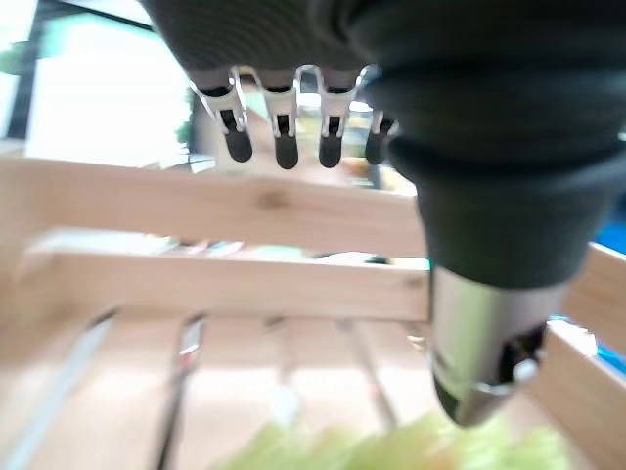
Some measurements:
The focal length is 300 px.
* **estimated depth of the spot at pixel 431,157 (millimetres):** 59
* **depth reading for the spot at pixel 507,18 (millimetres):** 42
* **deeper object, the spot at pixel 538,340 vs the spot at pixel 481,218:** spot at pixel 538,340
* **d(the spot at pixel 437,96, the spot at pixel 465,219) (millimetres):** 25
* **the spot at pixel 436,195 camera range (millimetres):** 63
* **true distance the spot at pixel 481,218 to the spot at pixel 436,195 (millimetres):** 10
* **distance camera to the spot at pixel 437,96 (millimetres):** 50
